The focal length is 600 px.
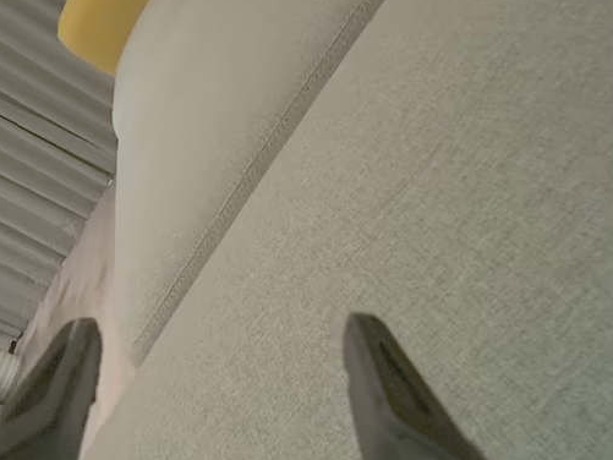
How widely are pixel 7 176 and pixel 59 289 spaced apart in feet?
2.50

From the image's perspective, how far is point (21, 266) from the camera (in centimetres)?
370.3

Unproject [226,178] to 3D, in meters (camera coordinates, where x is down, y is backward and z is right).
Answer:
(-0.052, -0.616, -0.081)

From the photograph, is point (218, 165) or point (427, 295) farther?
point (218, 165)

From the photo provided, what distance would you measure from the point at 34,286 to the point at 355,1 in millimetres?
3719

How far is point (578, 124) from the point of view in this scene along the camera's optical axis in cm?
21.0

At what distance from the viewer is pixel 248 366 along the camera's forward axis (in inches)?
11.47

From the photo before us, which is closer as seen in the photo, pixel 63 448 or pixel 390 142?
pixel 63 448

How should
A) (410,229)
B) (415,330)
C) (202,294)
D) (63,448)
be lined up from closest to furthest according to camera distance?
(63,448)
(415,330)
(410,229)
(202,294)

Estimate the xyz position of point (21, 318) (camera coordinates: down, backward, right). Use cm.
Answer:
(59.0, -381.3, -191.3)

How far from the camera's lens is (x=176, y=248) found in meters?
0.64

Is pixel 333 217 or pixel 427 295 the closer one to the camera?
pixel 427 295

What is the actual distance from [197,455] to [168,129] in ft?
2.04

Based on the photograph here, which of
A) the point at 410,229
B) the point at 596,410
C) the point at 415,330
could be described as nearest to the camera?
the point at 596,410

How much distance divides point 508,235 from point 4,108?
12.180ft

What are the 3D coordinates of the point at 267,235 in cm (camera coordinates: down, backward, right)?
(0.4, -36.3, -2.4)

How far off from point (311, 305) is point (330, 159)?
99 millimetres

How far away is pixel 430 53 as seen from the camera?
1.024 feet

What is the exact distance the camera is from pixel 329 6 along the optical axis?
0.60 meters

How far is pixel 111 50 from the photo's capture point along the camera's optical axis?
2.70 m

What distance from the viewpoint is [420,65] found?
1.035 feet

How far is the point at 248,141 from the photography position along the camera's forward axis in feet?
2.00

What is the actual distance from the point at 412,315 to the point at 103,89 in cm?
358.4
